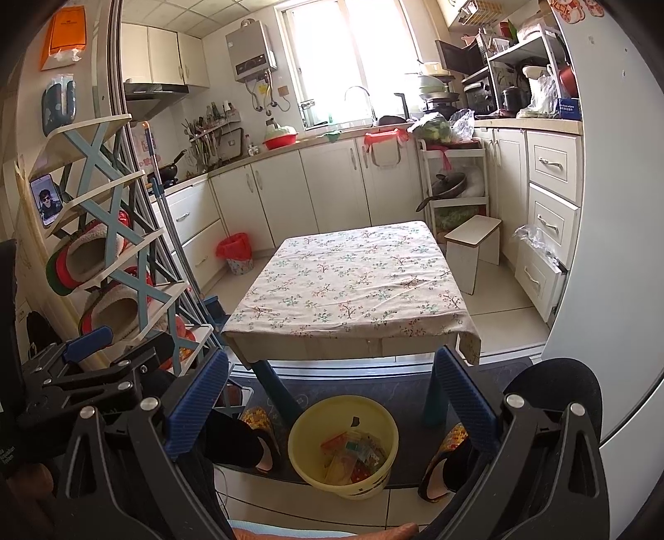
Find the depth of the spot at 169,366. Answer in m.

0.573 m

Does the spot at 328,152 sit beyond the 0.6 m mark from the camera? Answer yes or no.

yes

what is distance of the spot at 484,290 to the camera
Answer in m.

1.064 m

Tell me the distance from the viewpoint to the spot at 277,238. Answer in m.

1.881 m

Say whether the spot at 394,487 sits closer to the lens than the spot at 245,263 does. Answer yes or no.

yes

